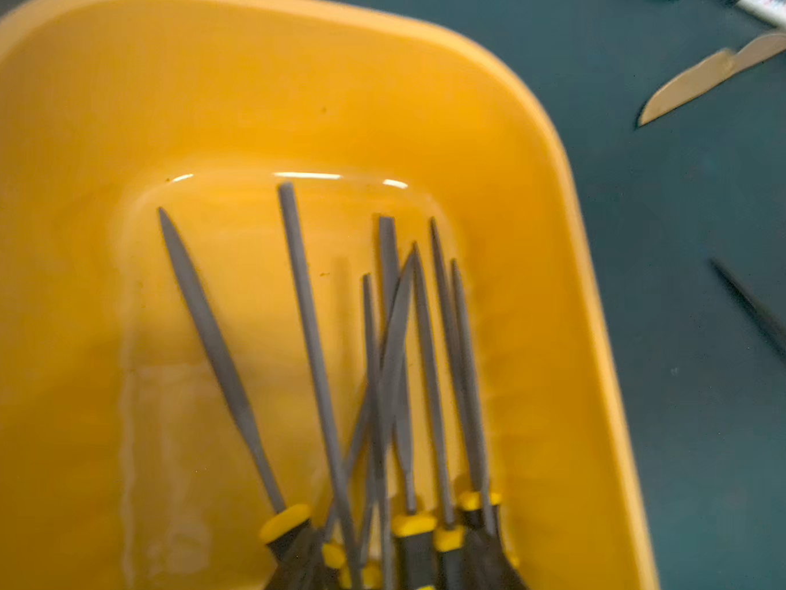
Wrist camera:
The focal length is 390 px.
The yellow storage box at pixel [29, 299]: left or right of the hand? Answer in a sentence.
Horizontally, the yellow storage box at pixel [29, 299] is offset from the gripper to the left.
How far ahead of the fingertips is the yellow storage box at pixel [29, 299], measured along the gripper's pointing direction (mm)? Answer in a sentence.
Moving straight along its axis, the tool tip reaches the level of the yellow storage box at pixel [29, 299] after 32 mm.
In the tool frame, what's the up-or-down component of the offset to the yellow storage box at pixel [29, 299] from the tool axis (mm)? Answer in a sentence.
In the wrist view, the vertical jog that puts the tool tip in line with the yellow storage box at pixel [29, 299] is 51 mm up.
